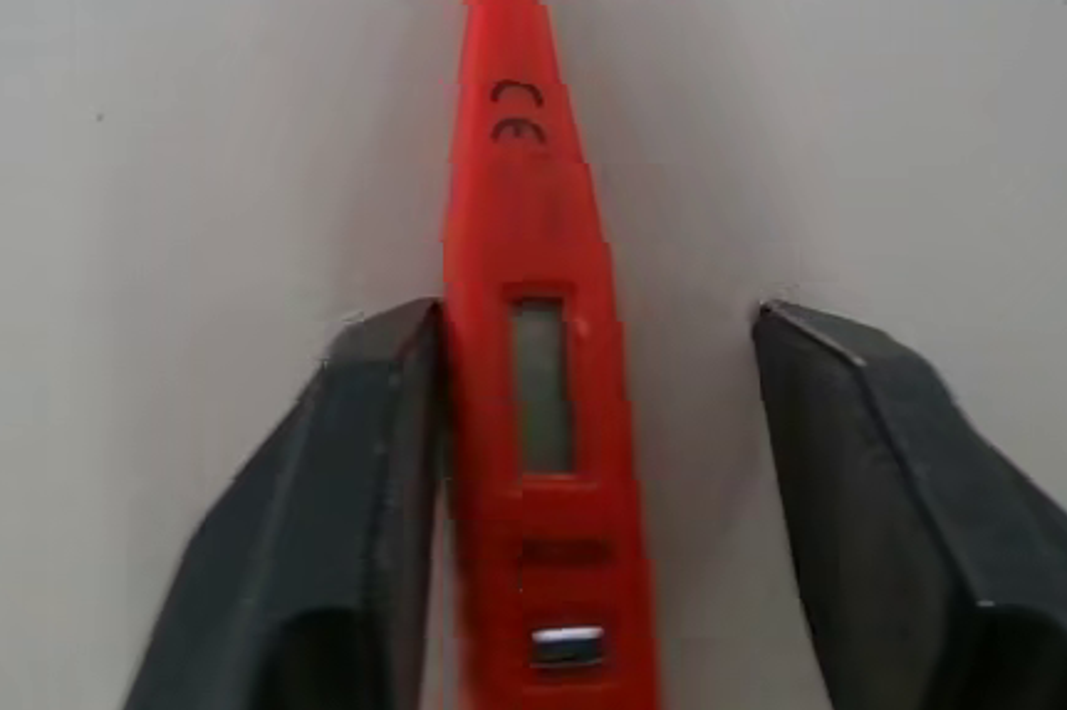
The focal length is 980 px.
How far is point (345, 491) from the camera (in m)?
0.068
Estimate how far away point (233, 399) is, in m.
0.100
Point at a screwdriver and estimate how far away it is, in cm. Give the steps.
Location: (531, 357)
Opposite edges: (445, 324), (616, 312)
Size in pixels = √((616 − 445)² + (324 − 312)²) = 171 px
Real size ≈ 1.6 cm
Distance = focal length × real size / size in pixels = 980 × 1.6 / 171 = 9.2 cm
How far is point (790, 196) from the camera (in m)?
0.108
